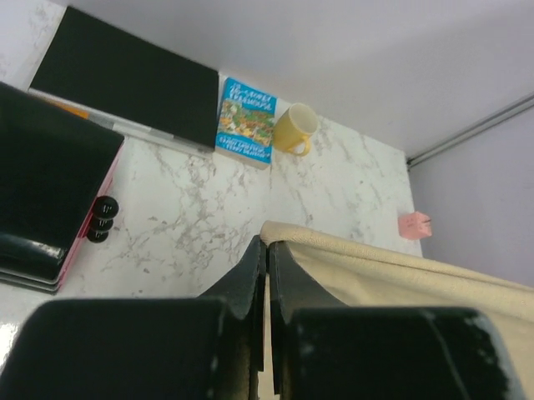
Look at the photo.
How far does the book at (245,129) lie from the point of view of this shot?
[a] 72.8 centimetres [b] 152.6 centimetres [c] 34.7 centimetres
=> a
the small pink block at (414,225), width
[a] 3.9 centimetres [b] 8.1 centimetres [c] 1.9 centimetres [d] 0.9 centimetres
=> b
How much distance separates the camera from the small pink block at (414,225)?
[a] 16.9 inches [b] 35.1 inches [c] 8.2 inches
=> b
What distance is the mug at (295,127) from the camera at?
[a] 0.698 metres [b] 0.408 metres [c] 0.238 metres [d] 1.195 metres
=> a
